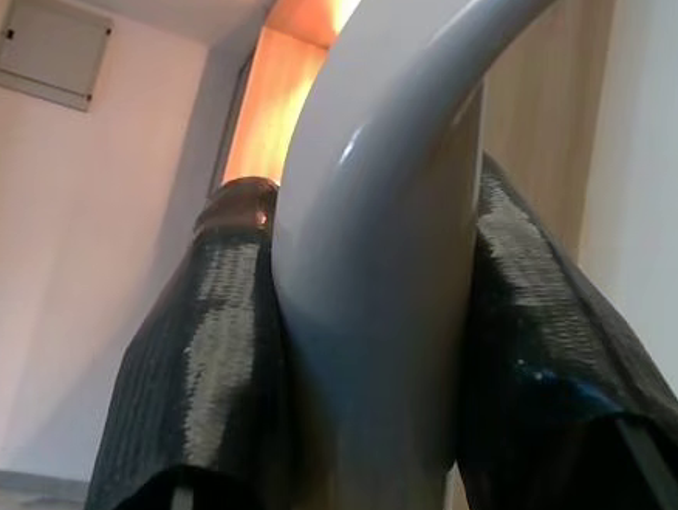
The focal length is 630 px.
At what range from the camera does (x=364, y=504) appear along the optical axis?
7.3cm

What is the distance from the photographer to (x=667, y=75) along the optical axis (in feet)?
2.91

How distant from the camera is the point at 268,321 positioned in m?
0.06

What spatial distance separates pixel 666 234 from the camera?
2.816 feet

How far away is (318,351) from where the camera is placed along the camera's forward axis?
6.4cm

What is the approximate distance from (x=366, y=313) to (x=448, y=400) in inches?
0.68

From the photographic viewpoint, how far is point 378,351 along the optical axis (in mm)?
62

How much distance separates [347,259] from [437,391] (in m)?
0.02

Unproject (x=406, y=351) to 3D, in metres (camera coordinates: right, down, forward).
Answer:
(0.006, 0.009, 0.062)

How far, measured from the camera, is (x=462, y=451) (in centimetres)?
6.9

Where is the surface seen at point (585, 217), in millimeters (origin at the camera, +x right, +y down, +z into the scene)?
(366, -57, 953)

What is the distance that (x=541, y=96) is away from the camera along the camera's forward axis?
933 millimetres

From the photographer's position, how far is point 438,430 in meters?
0.07

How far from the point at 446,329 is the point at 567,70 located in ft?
3.25

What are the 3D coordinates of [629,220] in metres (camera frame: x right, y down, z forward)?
(0.405, -0.050, 0.899)
